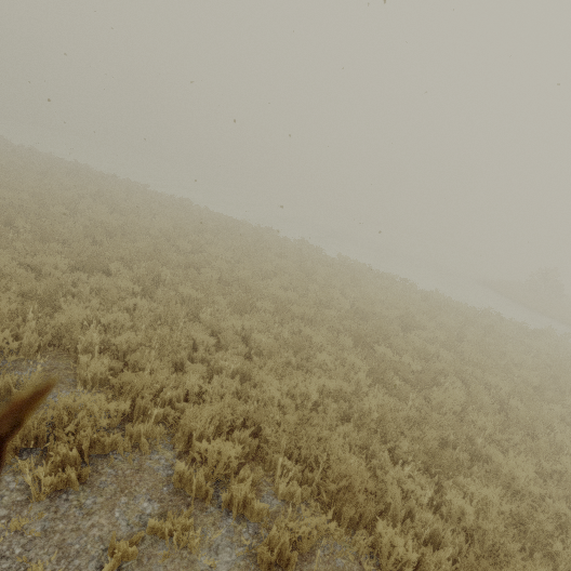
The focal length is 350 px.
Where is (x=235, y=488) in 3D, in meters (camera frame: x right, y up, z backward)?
(-0.56, -2.29, -3.85)

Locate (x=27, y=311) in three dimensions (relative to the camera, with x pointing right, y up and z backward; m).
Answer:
(-4.44, -0.47, -6.19)

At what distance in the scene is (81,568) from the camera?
3.02 metres

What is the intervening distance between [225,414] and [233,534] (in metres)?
1.66

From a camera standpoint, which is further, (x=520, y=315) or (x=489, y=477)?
(x=520, y=315)

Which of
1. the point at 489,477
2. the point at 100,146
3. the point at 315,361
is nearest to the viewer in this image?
the point at 489,477

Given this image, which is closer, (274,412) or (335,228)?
(274,412)

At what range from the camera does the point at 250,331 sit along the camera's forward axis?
8.05 meters

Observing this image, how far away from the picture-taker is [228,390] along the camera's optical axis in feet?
18.0

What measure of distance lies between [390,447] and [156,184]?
31.9m

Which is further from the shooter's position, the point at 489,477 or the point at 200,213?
the point at 200,213

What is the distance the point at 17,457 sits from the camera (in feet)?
12.5

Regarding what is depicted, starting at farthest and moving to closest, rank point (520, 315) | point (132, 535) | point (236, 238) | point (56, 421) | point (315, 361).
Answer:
point (520, 315)
point (236, 238)
point (315, 361)
point (56, 421)
point (132, 535)

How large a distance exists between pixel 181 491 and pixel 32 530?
134 cm

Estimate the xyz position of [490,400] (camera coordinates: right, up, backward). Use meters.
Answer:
(4.57, -2.56, -7.40)

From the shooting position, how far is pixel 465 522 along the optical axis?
421 centimetres

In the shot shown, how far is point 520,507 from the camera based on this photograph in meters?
4.70

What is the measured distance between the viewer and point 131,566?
3120 mm

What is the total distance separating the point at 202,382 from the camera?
554 cm
